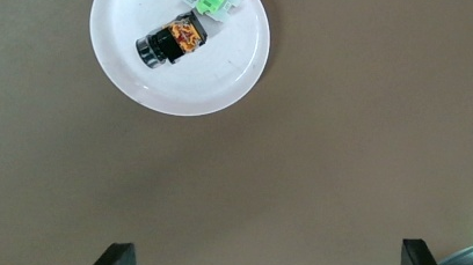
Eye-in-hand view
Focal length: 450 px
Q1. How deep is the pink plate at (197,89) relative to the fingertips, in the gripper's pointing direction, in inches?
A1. 13.8 in.

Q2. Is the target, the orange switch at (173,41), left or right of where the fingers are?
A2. Left.

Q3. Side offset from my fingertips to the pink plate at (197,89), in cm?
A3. Left by 10.7 cm.

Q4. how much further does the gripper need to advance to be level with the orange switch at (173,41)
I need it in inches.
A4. 11.8 in.

